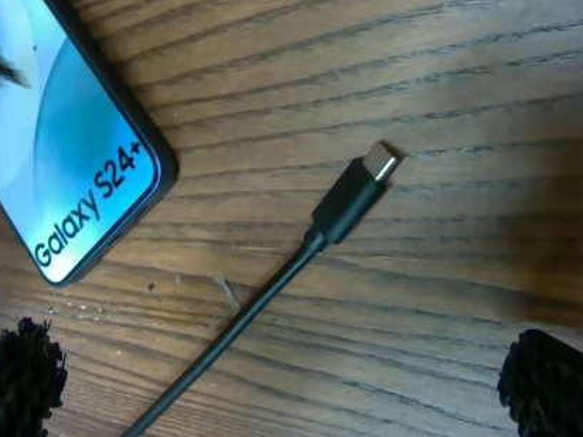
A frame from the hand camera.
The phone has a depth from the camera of 0.152 m.
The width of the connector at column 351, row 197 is 0.011 m.
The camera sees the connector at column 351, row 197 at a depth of 0.116 m.
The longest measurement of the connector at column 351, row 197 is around 0.028 m.
